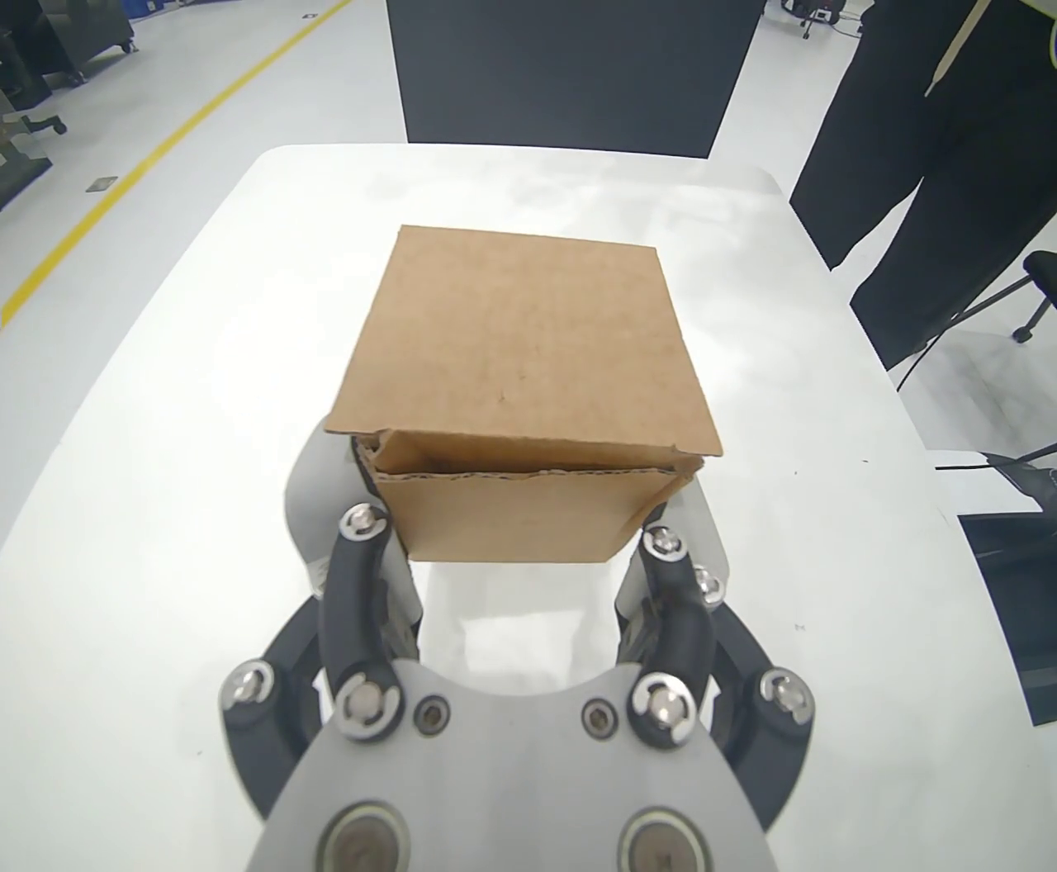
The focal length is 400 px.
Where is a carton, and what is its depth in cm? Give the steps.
Position in the image: (522, 399)
Edges: (339, 387), (710, 414)
Apparent size = sqrt((710 - 339)^2 + (414 - 387)^2) = 372 px
Real size: about 8.0 cm
Distance = focal length * real size / apparent size = 400 * 8.0 / 372 = 8.6 cm
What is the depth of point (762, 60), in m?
2.894
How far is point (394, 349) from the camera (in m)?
0.089
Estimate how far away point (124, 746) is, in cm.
16.5
